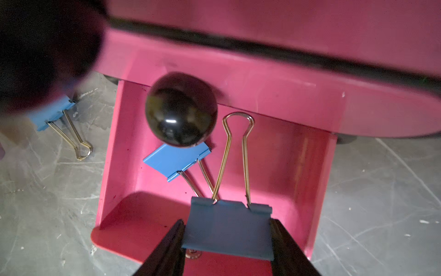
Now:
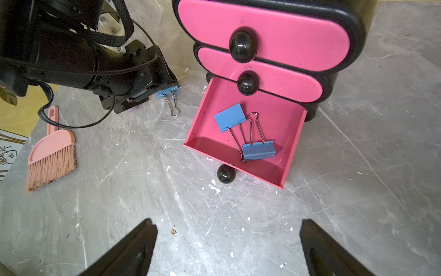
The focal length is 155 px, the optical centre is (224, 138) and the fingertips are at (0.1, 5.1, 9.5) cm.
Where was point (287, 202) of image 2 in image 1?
out of view
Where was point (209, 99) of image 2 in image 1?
[132, 120]
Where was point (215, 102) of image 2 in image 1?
[144, 128]
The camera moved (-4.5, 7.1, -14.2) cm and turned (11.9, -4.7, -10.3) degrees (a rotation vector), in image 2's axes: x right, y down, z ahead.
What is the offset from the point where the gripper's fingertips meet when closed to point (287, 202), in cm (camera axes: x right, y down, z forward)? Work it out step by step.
Match in image 1: out of view, so can't triangulate
Estimated depth ≈ 24.8 cm
Right of the camera ≈ 10.0 cm
Down from the camera ≈ 9.5 cm
From the fingertips = (right, down, depth) − fingertips = (10.0, 9.5, 24.8) − (0.1, 5.1, 9.5) = (9.9, 4.4, 15.3) cm
Would the fingertips close on that exact spot? no
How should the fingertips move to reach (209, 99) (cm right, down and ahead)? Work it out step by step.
Match in image 1: (132, 120)
Lens distortion: small
Without the rotation = (132, 120) rotated by (-11.9, 4.7, 10.3) degrees = (151, 138)
Shift in x = 151 − 209 = -58 px
Pixels from centre = 151 − 224 = -73 px
Depth = (focal length × move right − pixels from centre × move ahead) ÷ shift = (155 × (-4.5) − (-73) × (-14.2)) ÷ (-58) = (-697.5 − 1036.6) ÷ (-58) = -1734.1 ÷ (-58) = 29.9 cm
Right of the camera ≈ -2.9 cm
Down from the camera ≈ -7.2 cm
From the fingertips = (right, down, depth) − fingertips = (-2.9, -7.2, 29.9) − (0.1, 5.1, 9.5) = (-3.0, -12.3, 20.4) cm
Would the fingertips close on that exact spot? no
